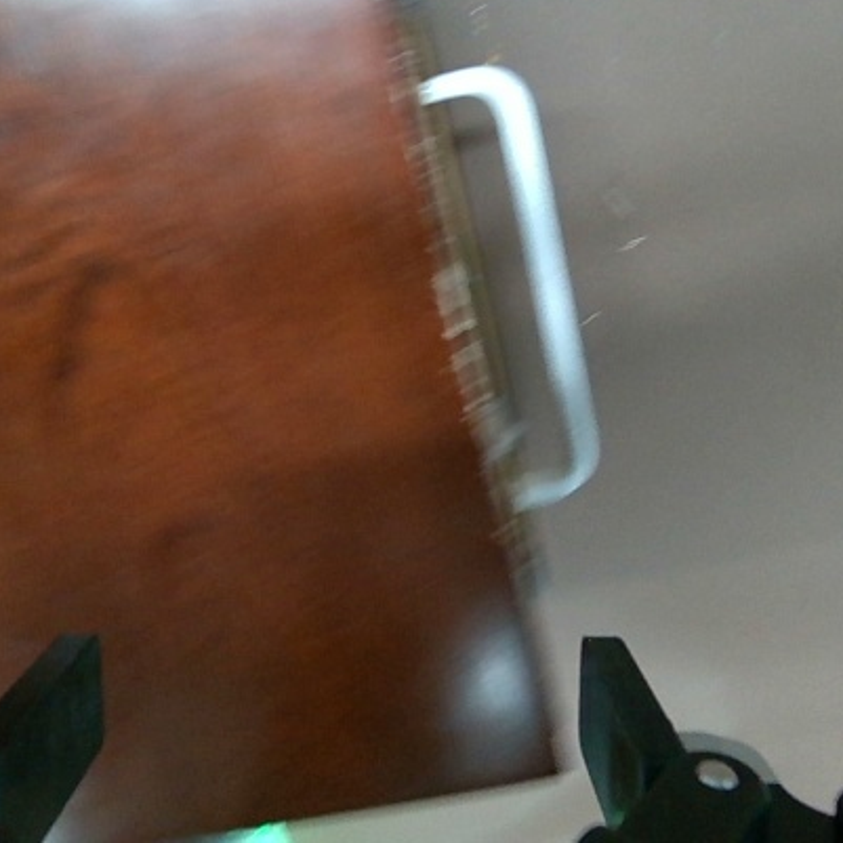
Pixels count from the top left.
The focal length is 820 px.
In gripper terms, how much left/right and up/down until the tool tip points at the handle? A rough figure will do.
Translate 6 cm right and 17 cm up.
how far ahead of the gripper tips is the handle along its axis
A rough figure will do.
27 cm.
